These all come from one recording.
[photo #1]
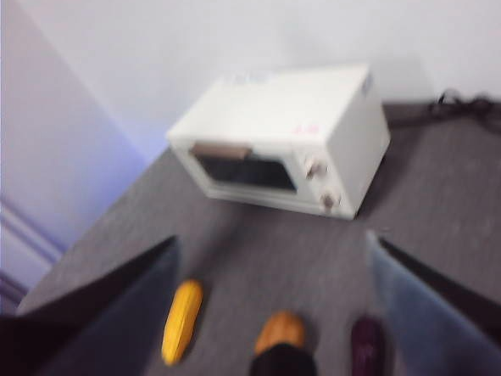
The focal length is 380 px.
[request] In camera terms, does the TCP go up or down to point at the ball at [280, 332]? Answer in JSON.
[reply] {"value": "down"}
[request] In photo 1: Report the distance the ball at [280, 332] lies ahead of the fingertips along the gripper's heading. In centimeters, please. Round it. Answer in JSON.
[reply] {"value_cm": 29}
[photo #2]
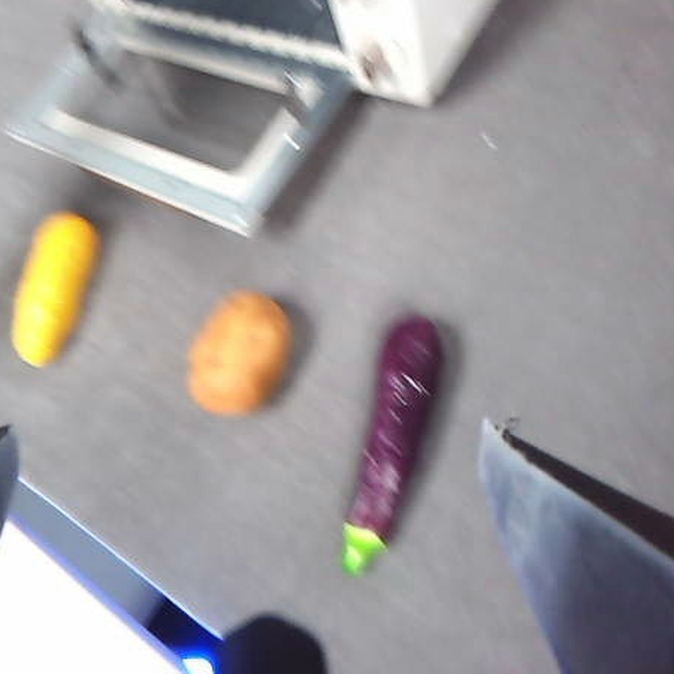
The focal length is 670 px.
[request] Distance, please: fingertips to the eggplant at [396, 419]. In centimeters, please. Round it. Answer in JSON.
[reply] {"value_cm": 30}
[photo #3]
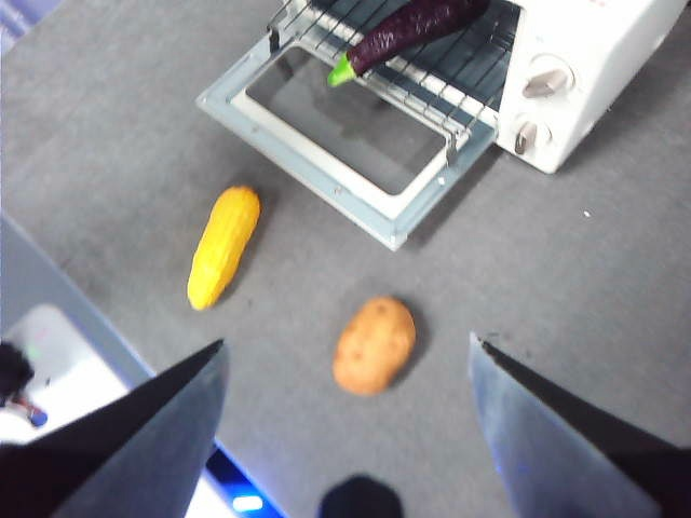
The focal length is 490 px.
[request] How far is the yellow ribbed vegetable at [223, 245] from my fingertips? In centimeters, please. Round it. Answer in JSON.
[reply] {"value_cm": 38}
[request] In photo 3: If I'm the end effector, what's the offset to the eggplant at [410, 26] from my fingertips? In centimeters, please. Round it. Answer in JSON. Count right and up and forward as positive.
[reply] {"right_cm": 5, "up_cm": 11, "forward_cm": 38}
